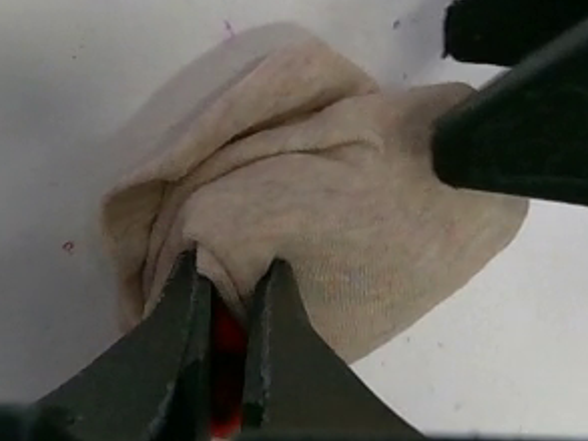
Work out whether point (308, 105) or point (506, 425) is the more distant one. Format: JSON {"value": "point (506, 425)"}
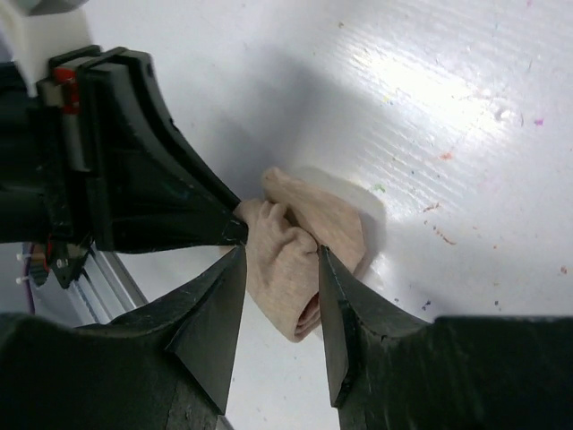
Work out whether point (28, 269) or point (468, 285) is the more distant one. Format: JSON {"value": "point (28, 269)"}
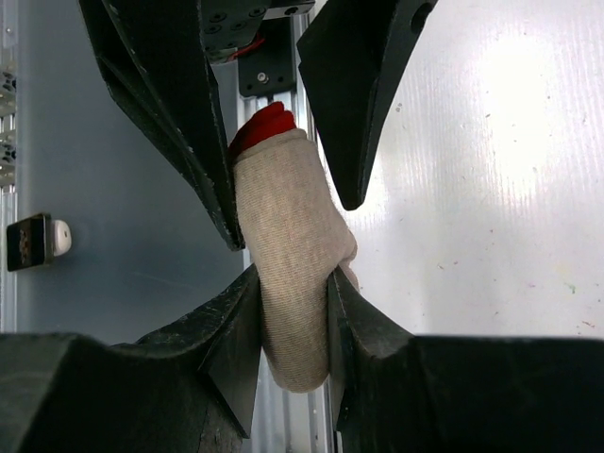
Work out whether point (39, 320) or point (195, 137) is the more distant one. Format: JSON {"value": "point (39, 320)"}
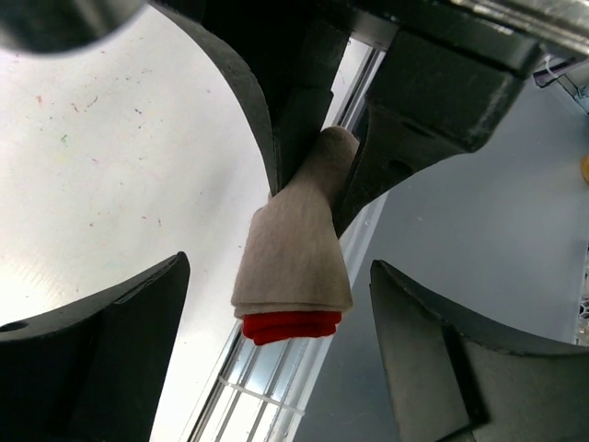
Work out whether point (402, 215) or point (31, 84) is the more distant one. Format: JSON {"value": "point (402, 215)"}
